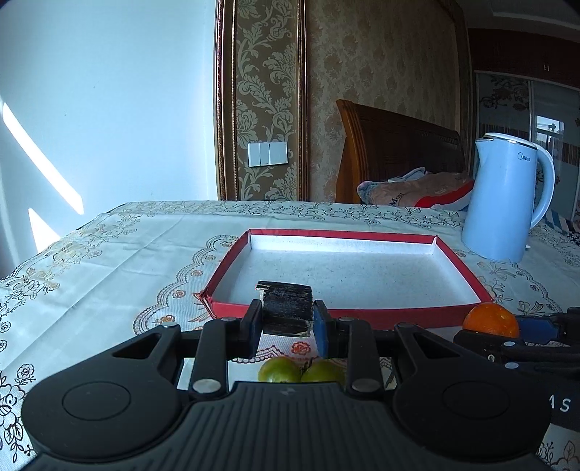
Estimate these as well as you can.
**Measure the held orange at pixel (489, 321) to the pale blue kettle at pixel (504, 199), straight line. In mm, please.**
Roughly 368 millimeters in a straight line.

**Which one's further back, the red-rimmed shallow tray at pixel (344, 234) or the held orange at pixel (489, 321)?**
Probably the red-rimmed shallow tray.

**In this picture, how far from the camera is the pale blue kettle at pixel (504, 199) (mm)?**
I'd say 369 millimeters.

**Could you tell me how far apart the spot at (461, 359) and the red-rimmed shallow tray at pixel (344, 234) really are (mm)?**
About 367 millimeters.

**How far is the spot at (339, 307) from me, looking through this camera (mm)?**
Its depth is about 304 millimeters.

**Camera-to-spot at (110, 359) range (mm)?**
About 61 millimeters from the camera.

**So which is further, the spot at (148, 91) or the spot at (414, 172)?**
My answer is the spot at (414, 172).

